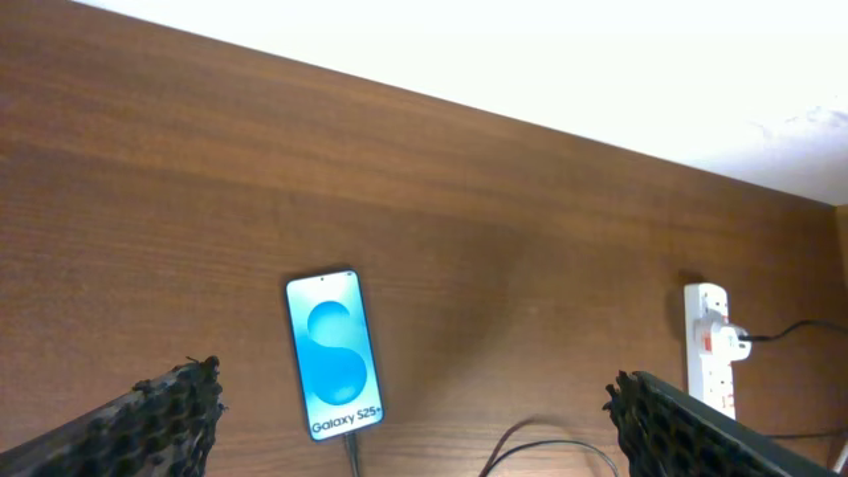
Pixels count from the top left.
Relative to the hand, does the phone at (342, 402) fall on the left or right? left
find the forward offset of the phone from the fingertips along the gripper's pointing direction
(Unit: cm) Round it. 24
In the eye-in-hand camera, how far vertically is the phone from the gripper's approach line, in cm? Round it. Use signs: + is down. 26
